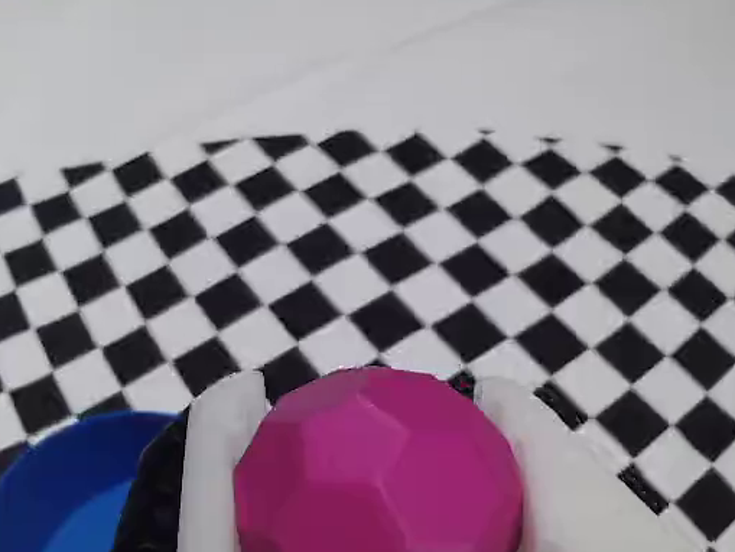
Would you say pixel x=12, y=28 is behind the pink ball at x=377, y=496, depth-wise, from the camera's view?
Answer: yes
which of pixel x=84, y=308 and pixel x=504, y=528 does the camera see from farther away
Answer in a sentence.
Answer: The farther one is pixel x=84, y=308.
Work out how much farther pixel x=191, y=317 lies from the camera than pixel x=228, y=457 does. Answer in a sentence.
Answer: Depth difference is 0.183 m.
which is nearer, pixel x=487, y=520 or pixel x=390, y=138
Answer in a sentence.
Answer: It's pixel x=487, y=520.
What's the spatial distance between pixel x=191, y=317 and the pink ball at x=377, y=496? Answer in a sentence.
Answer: It's about 0.209 m.
